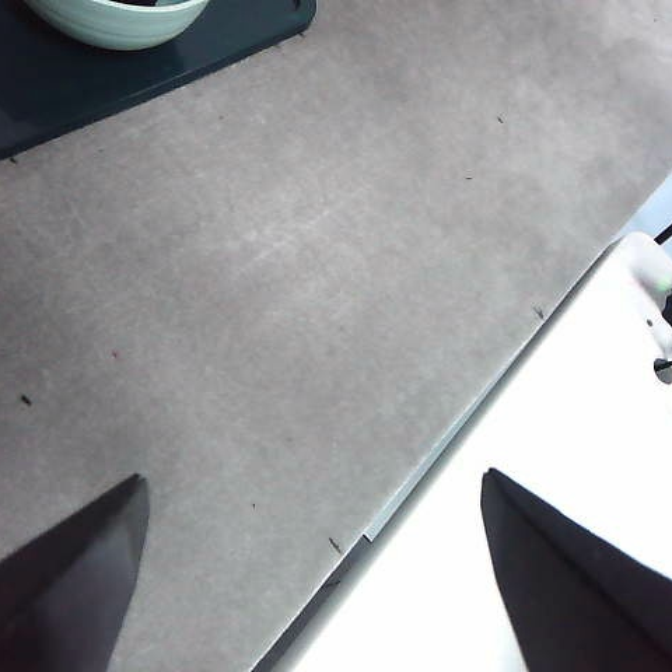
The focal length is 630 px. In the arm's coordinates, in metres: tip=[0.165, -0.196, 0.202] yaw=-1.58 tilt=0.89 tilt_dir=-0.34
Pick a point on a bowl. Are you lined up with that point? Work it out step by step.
Bowl: pixel (105, 24)
Spot straight below the gripper: (163, 584)
Error right in the image ≈ -0.064 m
Error up in the image ≈ 0.251 m
Image right, in the arm's axes = (cos(yaw), sin(yaw)) = (cos(-1.58), sin(-1.58)) = (-0.009, -1.000)
Image up, in the arm's axes = (-sin(yaw), cos(yaw)) = (1.000, -0.009)
Move = error right × image right + error up × image up = -0.064 × (-0.009, -1.000) + 0.251 × (1.000, -0.009) = (0.252, 0.062) m
Goal = tip + move = (0.165, -0.196) + (0.252, 0.062) = (0.417, -0.134) m
Distance to move = √(0.252² + 0.062²) = 0.260 m
Lined up (within 0.02 m)? 0.260 ≥ 0.02, so no
